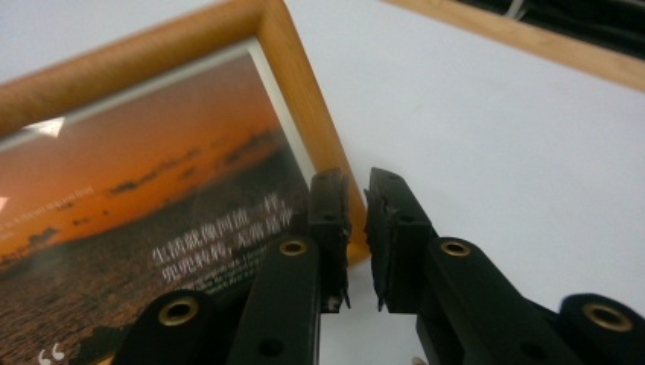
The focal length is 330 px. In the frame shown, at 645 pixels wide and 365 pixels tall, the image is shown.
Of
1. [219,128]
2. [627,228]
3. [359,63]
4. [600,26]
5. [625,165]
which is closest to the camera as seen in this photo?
[219,128]

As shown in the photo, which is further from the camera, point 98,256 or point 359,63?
point 359,63

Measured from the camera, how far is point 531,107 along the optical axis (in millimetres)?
262

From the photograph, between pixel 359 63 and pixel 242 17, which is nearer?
pixel 242 17

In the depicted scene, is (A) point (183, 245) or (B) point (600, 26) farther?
(B) point (600, 26)

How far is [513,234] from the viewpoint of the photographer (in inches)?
7.78

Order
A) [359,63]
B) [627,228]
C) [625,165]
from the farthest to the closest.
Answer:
1. [359,63]
2. [625,165]
3. [627,228]

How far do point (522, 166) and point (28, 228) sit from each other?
26.6 cm

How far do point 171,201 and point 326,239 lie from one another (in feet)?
0.251

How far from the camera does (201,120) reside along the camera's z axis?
0.134 metres

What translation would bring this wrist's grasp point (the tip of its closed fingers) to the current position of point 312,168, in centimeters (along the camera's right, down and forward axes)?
(-1.3, -1.3, 3.7)

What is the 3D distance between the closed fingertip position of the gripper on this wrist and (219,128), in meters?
0.063

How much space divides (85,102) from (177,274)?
0.071 meters

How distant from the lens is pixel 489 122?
0.252 m

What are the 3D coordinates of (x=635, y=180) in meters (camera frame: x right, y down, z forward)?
(0.210, -0.001, 0.220)

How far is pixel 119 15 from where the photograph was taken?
0.344 metres

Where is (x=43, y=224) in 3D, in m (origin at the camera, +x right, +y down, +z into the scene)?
(-0.095, 0.014, 0.112)

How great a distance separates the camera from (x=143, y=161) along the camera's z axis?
12.6 centimetres

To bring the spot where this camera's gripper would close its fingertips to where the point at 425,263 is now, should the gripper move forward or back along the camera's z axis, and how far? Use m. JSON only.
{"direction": "back", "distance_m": 0.040}

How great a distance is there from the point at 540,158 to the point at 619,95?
0.114 metres

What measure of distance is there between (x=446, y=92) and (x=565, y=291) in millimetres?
167

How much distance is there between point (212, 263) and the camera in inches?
5.00

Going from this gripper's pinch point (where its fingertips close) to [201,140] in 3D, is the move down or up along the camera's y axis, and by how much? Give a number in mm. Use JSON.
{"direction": "up", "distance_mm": 23}

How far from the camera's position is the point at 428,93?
0.891 ft

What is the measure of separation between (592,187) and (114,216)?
0.895ft

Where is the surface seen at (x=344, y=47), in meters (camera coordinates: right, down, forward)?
(0.021, -0.126, 0.310)

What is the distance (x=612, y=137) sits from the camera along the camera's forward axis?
243 mm
